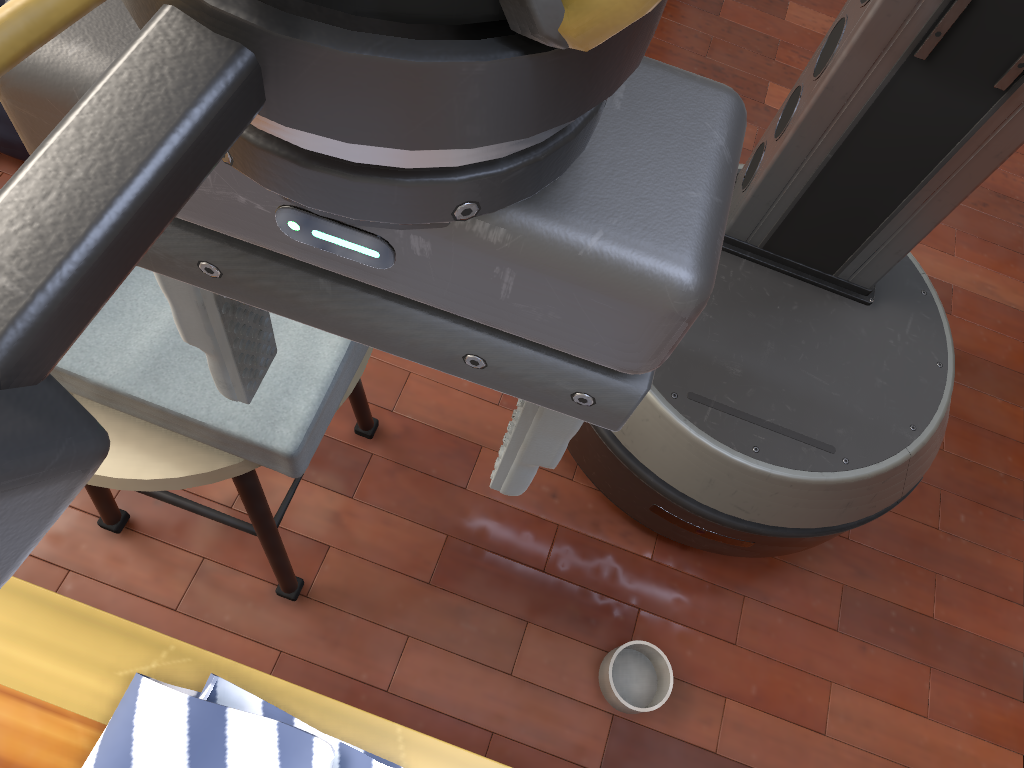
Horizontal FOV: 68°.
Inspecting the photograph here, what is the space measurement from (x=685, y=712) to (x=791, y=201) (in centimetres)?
66.1

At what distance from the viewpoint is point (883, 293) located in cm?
103.3

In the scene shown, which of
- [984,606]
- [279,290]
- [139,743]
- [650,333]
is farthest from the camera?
[984,606]

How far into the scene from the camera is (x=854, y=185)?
2.881 ft

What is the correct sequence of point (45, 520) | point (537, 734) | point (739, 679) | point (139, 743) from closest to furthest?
point (45, 520) → point (139, 743) → point (537, 734) → point (739, 679)

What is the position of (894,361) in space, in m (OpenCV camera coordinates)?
(0.492, -0.029, 0.985)

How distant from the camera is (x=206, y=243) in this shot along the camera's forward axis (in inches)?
5.14

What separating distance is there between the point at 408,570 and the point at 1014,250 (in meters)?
1.302

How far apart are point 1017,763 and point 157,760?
120.3 cm

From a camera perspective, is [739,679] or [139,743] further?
[739,679]

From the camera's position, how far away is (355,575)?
100.2 centimetres

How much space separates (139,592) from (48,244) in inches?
39.88

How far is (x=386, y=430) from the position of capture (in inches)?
43.27

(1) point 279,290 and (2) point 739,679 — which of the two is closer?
(1) point 279,290

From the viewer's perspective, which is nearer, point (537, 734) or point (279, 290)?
point (279, 290)

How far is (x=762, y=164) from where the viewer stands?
92.5 cm

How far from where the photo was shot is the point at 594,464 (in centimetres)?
102.1

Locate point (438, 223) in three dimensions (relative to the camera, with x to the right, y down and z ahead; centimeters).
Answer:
(-1.0, -2.2, 10.6)

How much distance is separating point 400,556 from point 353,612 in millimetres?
93

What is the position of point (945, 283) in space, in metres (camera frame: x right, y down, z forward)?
(0.798, -0.185, 1.409)

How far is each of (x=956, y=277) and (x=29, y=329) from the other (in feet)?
5.311

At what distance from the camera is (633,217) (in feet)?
0.357

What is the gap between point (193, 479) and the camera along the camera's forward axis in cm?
58.2
